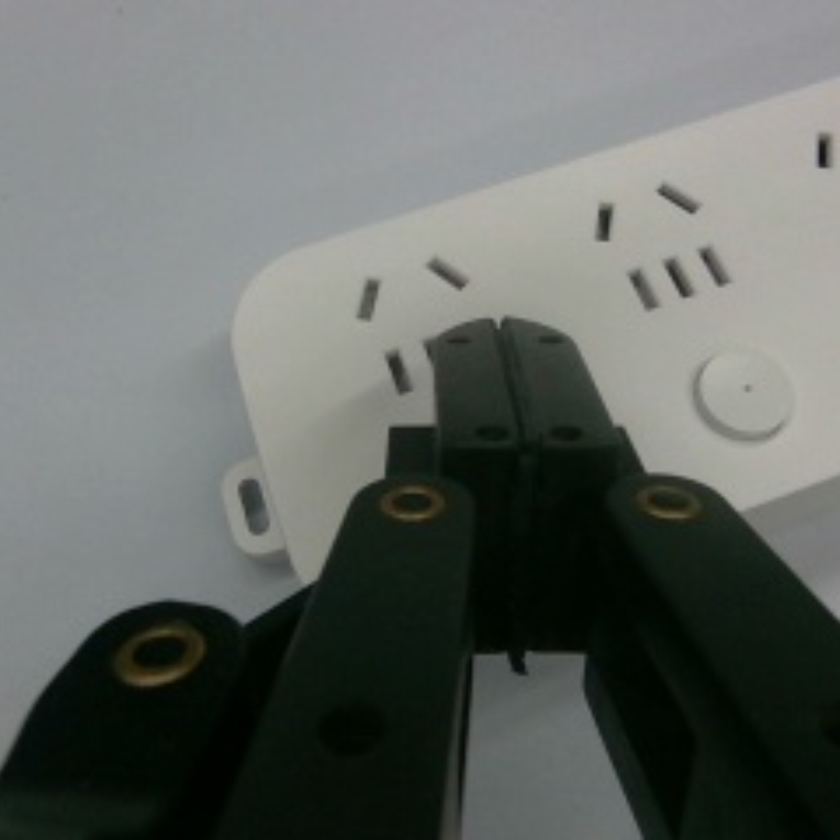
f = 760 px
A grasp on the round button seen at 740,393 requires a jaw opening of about 0.015 metres.
